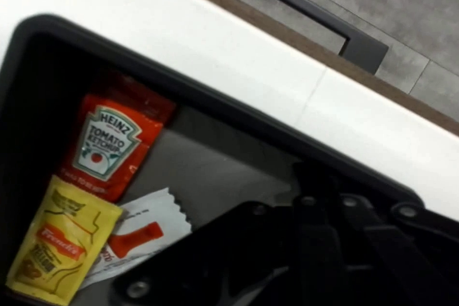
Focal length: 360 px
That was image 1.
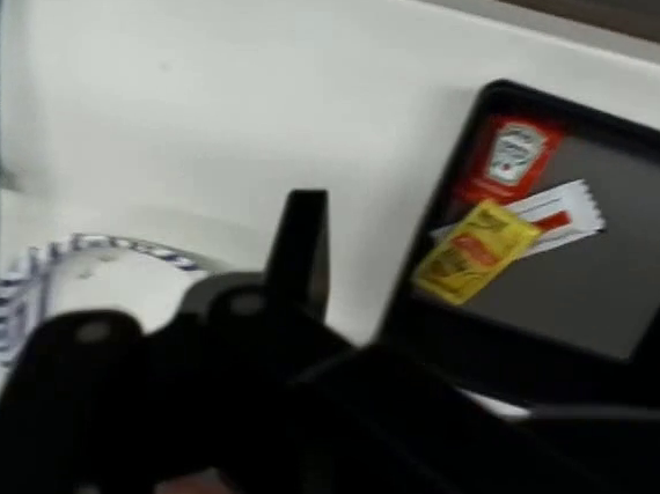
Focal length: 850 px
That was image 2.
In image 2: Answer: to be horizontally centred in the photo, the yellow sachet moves left.
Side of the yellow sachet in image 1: left.
